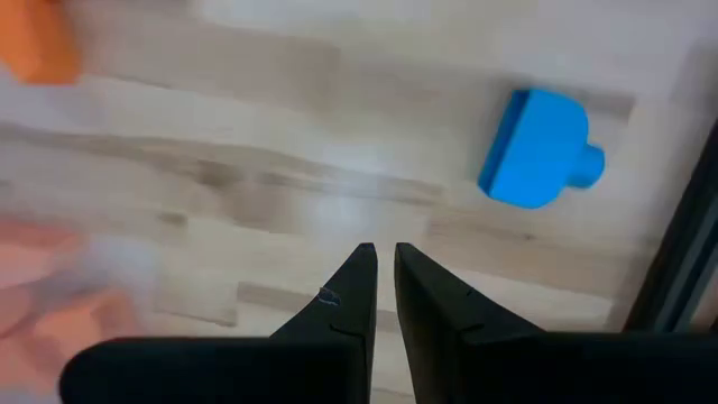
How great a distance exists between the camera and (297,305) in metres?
0.287

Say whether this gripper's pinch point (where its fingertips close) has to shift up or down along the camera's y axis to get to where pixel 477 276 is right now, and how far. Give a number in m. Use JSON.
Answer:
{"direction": "down", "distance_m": 0.038}

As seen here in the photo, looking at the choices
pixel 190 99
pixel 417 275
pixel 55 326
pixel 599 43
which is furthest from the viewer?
pixel 55 326

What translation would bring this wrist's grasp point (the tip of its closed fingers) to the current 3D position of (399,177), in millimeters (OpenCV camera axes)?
(18, -33, 141)

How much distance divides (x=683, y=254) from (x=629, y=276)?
34 millimetres

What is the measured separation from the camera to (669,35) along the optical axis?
210mm

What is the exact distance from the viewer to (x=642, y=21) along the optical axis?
0.210m

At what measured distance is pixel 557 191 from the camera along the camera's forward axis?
0.210m

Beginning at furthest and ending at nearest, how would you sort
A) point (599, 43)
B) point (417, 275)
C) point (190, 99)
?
point (190, 99), point (599, 43), point (417, 275)

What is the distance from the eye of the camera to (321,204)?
262mm

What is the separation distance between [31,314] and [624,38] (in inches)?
18.32

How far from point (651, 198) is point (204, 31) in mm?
313

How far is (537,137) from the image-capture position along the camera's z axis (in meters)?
0.203

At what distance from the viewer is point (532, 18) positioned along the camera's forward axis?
21.5cm

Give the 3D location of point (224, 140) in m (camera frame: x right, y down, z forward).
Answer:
(-0.094, -0.041, 0.257)

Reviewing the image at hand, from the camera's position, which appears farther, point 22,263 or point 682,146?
point 22,263

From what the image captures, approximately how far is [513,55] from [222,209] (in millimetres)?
224

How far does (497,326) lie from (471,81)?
199 millimetres

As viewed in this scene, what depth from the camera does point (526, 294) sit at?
0.868 feet

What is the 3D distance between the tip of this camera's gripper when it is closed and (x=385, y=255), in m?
0.160

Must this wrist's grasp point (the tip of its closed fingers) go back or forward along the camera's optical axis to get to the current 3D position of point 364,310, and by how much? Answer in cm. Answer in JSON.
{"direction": "back", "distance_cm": 4.3}

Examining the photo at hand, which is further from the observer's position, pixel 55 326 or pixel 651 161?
pixel 55 326

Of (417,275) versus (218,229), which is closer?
(417,275)

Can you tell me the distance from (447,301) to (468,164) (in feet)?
0.617

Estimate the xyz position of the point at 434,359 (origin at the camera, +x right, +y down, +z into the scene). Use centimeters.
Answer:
(1.5, 3.2, 7.1)

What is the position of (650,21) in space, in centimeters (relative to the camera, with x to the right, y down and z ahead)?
(17.0, -10.3, 20.9)

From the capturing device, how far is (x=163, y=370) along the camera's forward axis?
0.110ft
